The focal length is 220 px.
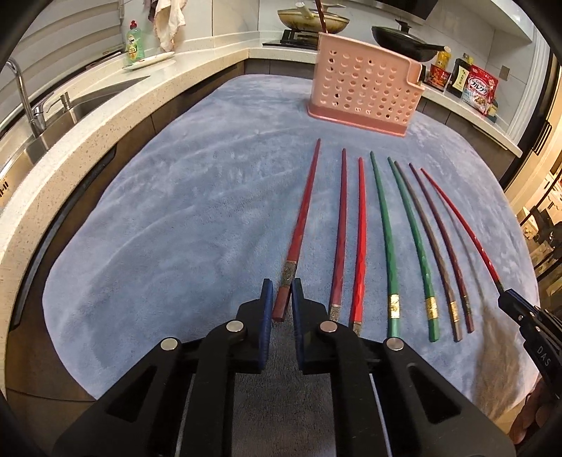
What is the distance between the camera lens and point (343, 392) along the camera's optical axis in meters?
0.044

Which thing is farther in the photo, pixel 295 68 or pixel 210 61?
pixel 295 68

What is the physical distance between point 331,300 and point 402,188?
17.0 centimetres

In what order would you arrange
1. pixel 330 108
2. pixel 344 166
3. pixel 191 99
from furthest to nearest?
1. pixel 191 99
2. pixel 330 108
3. pixel 344 166

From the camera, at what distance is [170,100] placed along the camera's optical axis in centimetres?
32.4

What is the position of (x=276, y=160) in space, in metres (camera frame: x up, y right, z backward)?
(0.077, -0.006, -0.237)

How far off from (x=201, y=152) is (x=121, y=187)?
0.108 m

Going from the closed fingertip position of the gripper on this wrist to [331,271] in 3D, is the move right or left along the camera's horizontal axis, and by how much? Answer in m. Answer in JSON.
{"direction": "right", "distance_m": 0.039}

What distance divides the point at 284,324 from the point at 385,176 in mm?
212

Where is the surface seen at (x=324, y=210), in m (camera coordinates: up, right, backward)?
(0.017, 0.040, -0.200)

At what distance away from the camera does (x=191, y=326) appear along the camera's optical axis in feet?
0.424

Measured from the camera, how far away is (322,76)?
0.853ft

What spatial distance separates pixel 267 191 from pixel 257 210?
0.025m

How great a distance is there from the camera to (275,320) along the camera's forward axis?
0.139 meters

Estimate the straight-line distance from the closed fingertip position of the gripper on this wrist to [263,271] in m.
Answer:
0.032

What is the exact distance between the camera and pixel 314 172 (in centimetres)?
23.0

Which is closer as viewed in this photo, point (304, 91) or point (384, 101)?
point (384, 101)

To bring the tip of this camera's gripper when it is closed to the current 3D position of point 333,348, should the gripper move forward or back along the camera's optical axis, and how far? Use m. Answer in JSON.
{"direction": "back", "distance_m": 0.065}

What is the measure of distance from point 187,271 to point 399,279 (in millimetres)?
176

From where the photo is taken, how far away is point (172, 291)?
14.2 cm

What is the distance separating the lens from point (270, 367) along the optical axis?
11.9 cm

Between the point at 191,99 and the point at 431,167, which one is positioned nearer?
the point at 431,167

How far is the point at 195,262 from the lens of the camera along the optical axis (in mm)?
158

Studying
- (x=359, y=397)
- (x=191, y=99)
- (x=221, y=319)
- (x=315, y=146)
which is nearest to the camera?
(x=359, y=397)

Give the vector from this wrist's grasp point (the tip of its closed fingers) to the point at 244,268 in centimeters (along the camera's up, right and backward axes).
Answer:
(0.4, -2.8, -2.9)

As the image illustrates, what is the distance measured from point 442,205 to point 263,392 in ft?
0.939

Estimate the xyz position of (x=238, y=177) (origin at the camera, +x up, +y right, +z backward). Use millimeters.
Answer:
(52, -44, -215)
